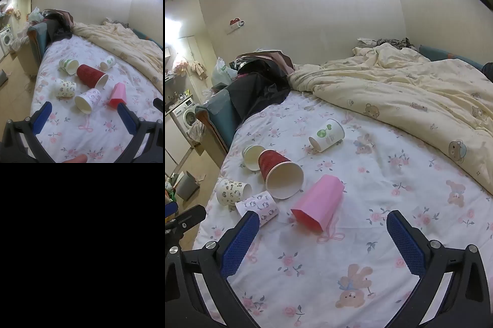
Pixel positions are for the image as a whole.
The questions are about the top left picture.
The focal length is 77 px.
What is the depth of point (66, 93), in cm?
25.2
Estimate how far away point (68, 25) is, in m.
0.884
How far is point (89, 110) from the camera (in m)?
0.225
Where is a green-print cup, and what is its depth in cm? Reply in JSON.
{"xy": [68, 65], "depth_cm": 32.9}
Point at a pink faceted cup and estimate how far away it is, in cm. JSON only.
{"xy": [119, 95], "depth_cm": 24.9}
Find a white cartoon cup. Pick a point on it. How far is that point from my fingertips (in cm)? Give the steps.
Where the fingertips would meet: pixel (84, 100), depth ≈ 13.1 cm
White cartoon cup: pixel (65, 89), depth ≈ 24.7 cm
Ahead = object depth − fingertip depth = 24.7 − 13.1 = 11.6 cm
Right of the fingertips ≈ -6.3 cm
Down from the fingertips ≈ -0.7 cm
Distance = √(ahead² + right² + down²) = √(11.6² + (-6.3)² + (-0.7)²) = 13.2 cm
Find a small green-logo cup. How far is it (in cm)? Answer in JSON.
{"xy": [108, 62], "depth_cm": 38.9}
